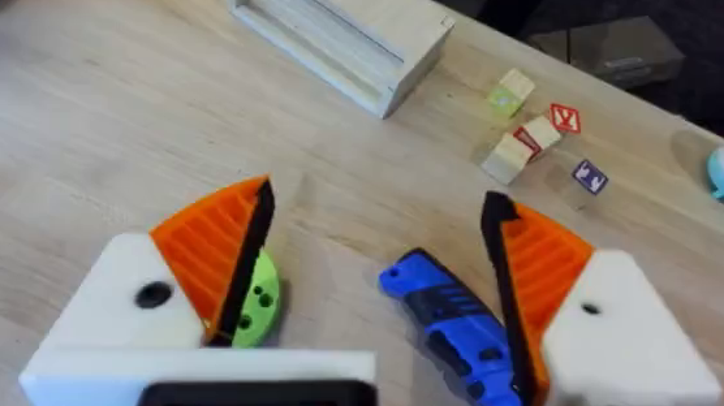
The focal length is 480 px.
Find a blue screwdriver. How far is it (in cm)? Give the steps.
Location: (453, 325)
Opposite edges: (434, 356), (488, 311)
Size in the image = √((488 − 434)² + (356 − 311)²) = 70 px
True size ≈ 4.9 cm
Depth = focal length × true size / size in the image = 480 × 4.9 / 70 = 33.6 cm
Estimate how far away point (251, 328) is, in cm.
31.0
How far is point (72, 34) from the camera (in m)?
0.407
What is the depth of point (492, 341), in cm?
32.4
